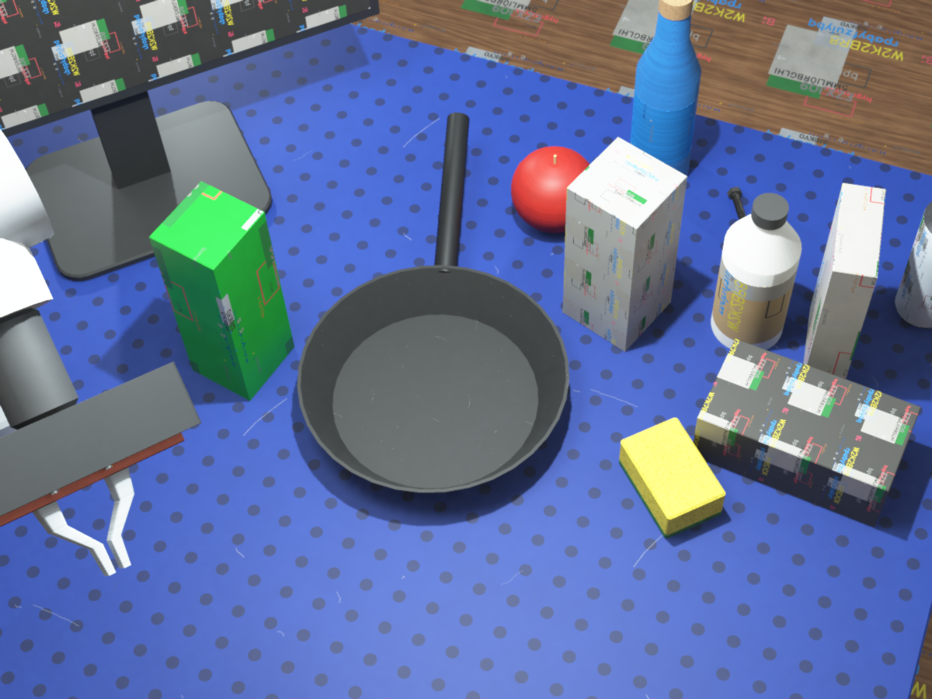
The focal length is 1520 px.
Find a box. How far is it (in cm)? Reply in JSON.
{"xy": [224, 289], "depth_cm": 125.0}
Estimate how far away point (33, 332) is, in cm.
87.4
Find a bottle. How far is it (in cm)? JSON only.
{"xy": [756, 275], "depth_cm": 129.9}
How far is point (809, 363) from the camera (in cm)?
133.2
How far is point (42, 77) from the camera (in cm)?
135.7
